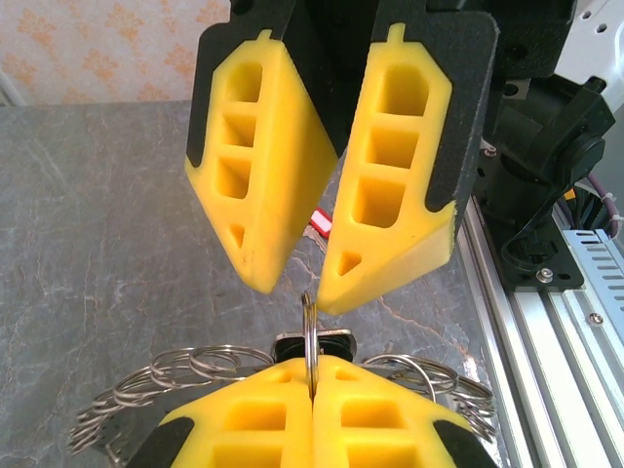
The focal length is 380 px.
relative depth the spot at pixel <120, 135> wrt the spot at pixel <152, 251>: 148 millimetres
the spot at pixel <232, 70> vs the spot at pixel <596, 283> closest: the spot at pixel <232, 70>
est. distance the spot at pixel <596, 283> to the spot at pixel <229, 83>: 386 millimetres
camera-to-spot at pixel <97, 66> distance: 635 millimetres
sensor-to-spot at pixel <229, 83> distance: 99 millimetres
